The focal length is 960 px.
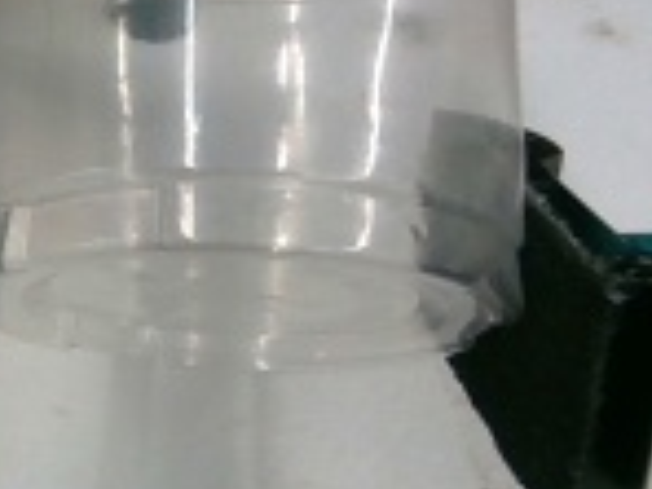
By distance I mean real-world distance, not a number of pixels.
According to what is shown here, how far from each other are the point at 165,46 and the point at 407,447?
0.175m

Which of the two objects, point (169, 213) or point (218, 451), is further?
point (218, 451)

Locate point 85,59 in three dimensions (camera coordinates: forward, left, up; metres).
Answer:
(0.074, 0.019, 0.015)

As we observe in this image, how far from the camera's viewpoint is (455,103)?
8.1 centimetres

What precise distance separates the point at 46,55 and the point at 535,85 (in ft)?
0.990

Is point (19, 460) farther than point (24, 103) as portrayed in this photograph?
Yes

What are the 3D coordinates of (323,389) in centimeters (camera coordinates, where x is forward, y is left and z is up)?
(24.3, 0.2, -3.5)

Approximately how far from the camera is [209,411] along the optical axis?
23.4 centimetres

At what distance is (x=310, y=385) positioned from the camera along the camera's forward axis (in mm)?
244

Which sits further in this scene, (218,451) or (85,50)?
(218,451)

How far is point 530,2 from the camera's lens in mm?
406

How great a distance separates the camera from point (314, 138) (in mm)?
75

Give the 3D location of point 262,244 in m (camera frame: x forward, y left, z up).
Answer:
(0.073, 0.005, 0.000)

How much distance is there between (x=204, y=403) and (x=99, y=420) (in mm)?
26

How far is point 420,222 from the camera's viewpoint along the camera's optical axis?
7.9 centimetres

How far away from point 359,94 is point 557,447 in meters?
0.037

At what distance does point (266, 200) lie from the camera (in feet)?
0.242

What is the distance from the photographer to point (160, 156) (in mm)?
73

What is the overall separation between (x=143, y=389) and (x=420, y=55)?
173 millimetres

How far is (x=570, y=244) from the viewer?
0.283 feet
